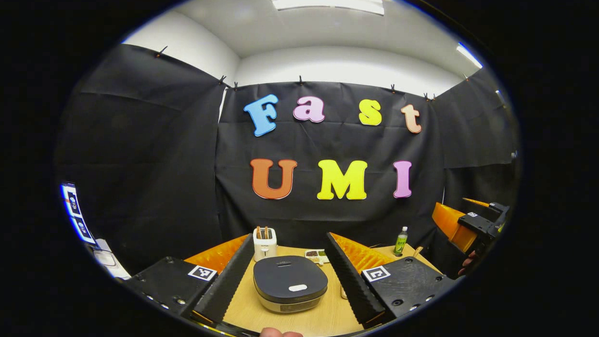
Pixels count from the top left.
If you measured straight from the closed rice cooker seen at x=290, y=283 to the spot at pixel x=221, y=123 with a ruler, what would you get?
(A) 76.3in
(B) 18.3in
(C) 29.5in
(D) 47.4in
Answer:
D
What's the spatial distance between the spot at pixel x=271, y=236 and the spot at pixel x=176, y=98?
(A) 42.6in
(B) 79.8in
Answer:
A
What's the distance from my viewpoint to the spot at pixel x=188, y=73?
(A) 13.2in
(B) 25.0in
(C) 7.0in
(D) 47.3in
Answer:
B
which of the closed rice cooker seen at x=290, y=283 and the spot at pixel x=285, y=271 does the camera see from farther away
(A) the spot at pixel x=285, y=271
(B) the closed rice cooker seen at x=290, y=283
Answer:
A
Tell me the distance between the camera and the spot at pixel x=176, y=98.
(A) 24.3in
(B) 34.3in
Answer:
A
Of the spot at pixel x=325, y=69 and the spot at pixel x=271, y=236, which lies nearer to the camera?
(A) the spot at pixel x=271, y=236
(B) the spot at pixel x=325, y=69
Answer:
A
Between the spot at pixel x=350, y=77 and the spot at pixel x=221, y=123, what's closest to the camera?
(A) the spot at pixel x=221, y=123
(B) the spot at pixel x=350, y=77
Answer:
A
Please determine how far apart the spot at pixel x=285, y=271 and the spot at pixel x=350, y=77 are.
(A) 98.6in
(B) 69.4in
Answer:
B
